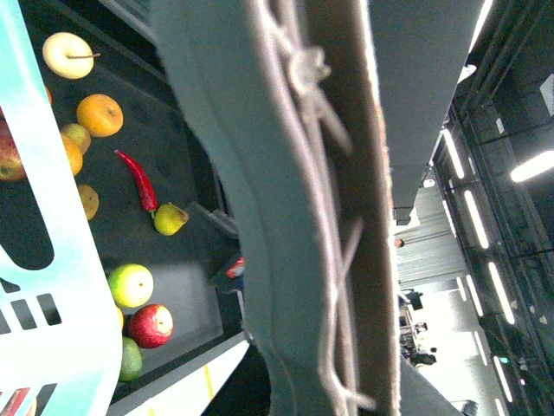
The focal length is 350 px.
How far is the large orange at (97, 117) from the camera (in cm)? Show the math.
Actual size ~ 7.6 cm
Edge pixels: (87, 129), (114, 100)
Size in the image = sqrt((114 - 87)**2 + (129 - 100)**2) = 40 px
Depth = focal length * actual size / size in the image = 350 * 7.6 / 40 = 66.5 cm
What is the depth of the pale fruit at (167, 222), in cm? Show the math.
Actual size ~ 6.5 cm
Edge pixels: (162, 233), (176, 207)
Size in the image = sqrt((176 - 162)**2 + (233 - 207)**2) = 30 px
Depth = focal length * actual size / size in the image = 350 * 6.5 / 30 = 75.8 cm
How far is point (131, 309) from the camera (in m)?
0.641
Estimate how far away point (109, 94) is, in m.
0.748
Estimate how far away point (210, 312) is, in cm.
88.8
